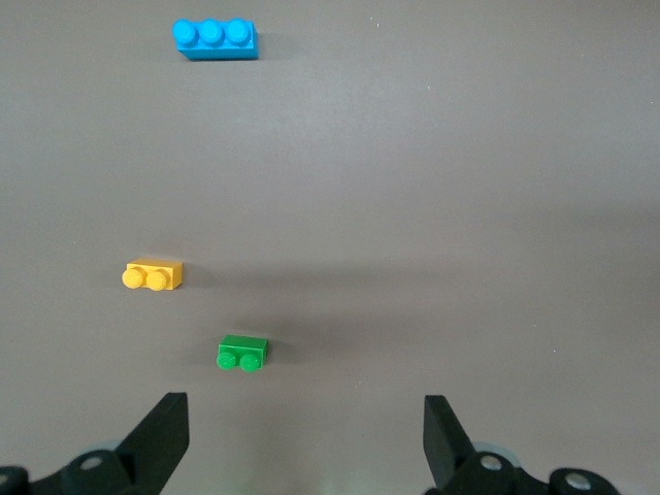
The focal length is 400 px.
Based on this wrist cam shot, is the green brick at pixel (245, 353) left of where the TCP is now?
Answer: Yes
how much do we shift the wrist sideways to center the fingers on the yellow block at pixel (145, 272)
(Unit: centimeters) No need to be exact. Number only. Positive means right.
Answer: -24
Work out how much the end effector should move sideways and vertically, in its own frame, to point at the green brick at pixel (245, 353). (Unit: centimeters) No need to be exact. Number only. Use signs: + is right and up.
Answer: -11, -11
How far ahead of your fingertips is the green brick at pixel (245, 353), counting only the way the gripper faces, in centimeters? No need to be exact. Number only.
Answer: 39
